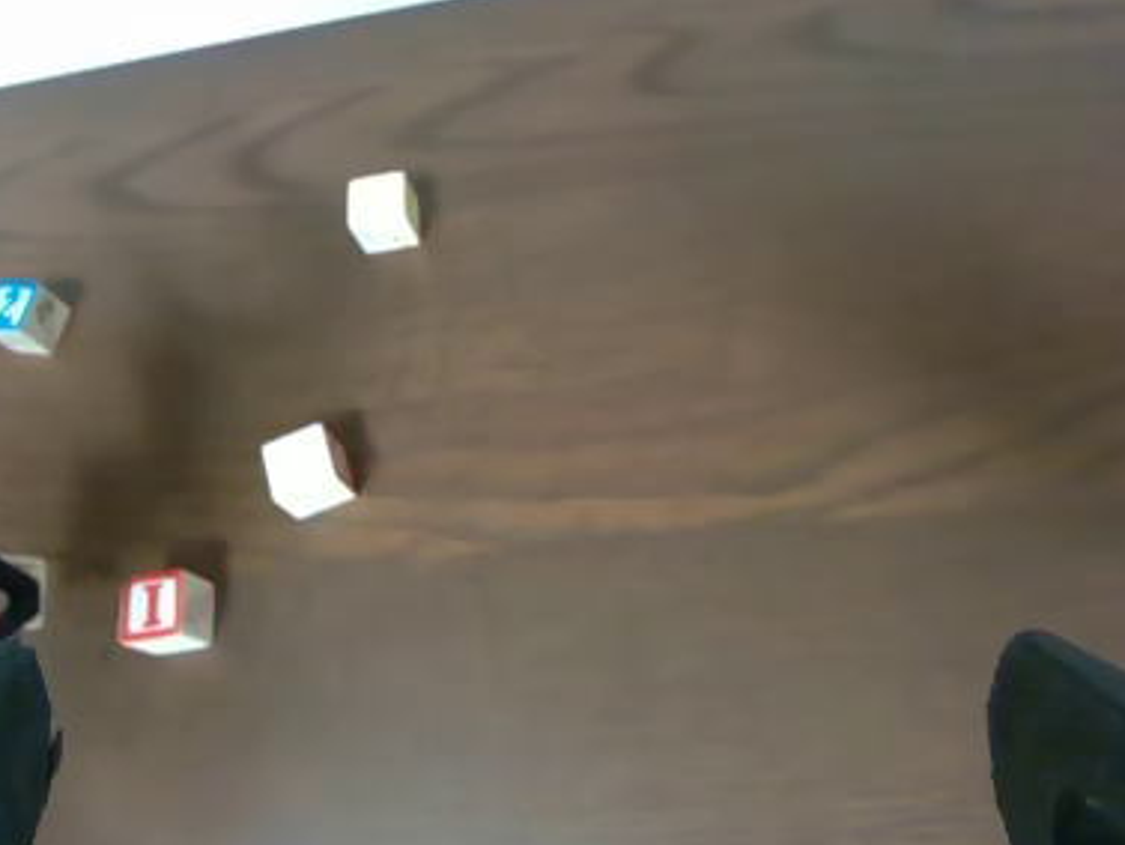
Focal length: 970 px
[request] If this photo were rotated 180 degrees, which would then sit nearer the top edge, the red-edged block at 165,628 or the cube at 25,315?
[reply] The red-edged block
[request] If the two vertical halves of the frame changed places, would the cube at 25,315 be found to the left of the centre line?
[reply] No
